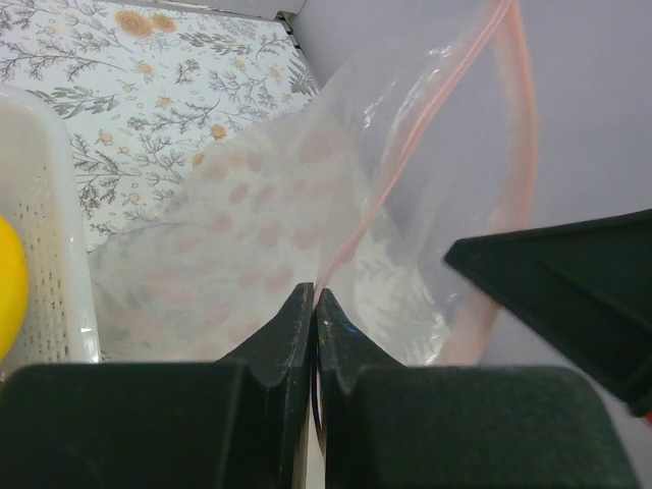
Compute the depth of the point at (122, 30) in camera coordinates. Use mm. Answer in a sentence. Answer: From the lens, the point at (122, 30) is about 462 millimetres away.
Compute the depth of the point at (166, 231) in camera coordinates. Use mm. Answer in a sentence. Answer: From the lens, the point at (166, 231) is about 396 millimetres away.
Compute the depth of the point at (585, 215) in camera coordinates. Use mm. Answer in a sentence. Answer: From the lens, the point at (585, 215) is about 460 millimetres away.
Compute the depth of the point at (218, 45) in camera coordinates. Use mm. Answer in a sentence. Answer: From the lens, the point at (218, 45) is about 542 millimetres away.
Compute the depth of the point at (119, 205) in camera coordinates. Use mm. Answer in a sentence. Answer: From the lens, the point at (119, 205) is about 380 millimetres away.
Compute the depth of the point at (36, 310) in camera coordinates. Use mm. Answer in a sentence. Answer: From the lens, the point at (36, 310) is about 261 millimetres away.
